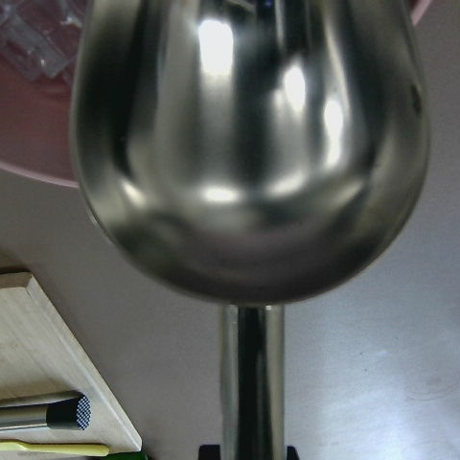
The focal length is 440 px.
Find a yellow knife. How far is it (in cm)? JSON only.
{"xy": [2, 446], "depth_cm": 52.5}
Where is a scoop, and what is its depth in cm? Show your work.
Location: (249, 134)
Endpoints: (89, 207), (412, 207)
Size in the image = 412 - 89 = 323 px
Physical size ≈ 9.5 cm
Depth = focal length · physical size / size in the image = 440 · 9.5 / 323 = 12.9 cm
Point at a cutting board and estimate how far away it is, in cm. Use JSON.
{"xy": [2, 318], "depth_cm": 36.2}
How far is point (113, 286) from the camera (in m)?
0.362
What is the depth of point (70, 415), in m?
0.434
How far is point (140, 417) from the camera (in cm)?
52.7
